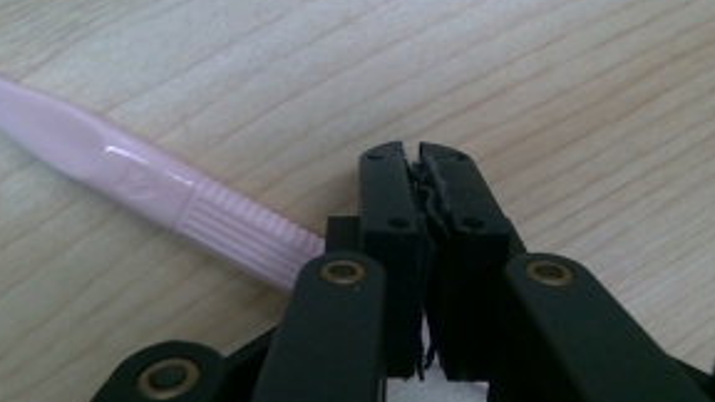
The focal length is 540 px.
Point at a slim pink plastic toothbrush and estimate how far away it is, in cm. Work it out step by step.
Position in the image: (85, 147)
Endpoints: (54, 165), (83, 111)
Apparent size = sqrt((83 - 54)^2 + (165 - 111)^2) = 61 px
True size ≈ 1.1 cm
Depth = focal length * true size / apparent size = 540 * 1.1 / 61 = 9.7 cm
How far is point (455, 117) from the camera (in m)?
0.114
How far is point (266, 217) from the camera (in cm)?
10.6
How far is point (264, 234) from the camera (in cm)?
10.5
